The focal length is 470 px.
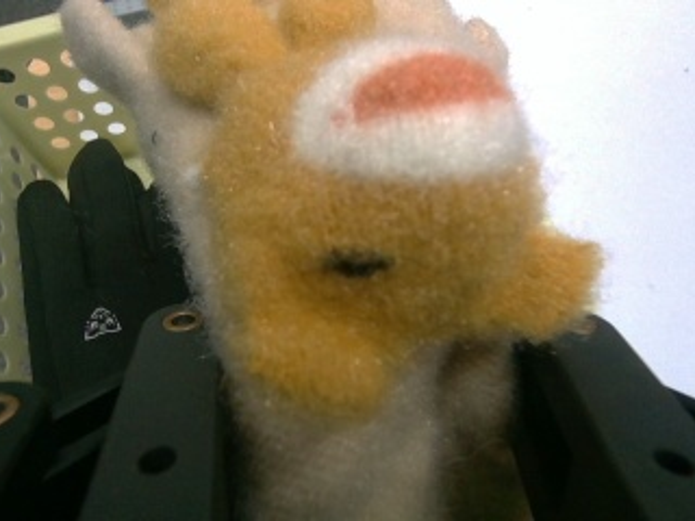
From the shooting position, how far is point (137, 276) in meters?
0.201

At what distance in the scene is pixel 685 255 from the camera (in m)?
0.251

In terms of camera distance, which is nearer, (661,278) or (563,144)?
(661,278)

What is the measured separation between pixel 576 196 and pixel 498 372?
21.7cm

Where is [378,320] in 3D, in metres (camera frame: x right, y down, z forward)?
(0.004, 0.007, 0.059)

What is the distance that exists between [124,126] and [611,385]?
0.820 ft

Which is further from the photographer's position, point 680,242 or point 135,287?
point 680,242

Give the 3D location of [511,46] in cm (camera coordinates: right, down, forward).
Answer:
(10.1, -13.2, 29.6)

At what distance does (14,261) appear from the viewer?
19.5cm

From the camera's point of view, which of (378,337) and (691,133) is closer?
(378,337)

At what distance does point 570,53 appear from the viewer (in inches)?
11.65

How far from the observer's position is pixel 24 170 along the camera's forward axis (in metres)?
0.225

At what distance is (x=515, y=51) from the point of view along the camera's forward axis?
0.295 meters

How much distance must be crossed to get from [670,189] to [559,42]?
112 millimetres

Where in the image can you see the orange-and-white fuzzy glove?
(372, 250)

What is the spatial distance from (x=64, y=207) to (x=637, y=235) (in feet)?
0.935

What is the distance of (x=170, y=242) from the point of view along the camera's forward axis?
208mm

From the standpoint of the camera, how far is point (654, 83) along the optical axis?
291 mm
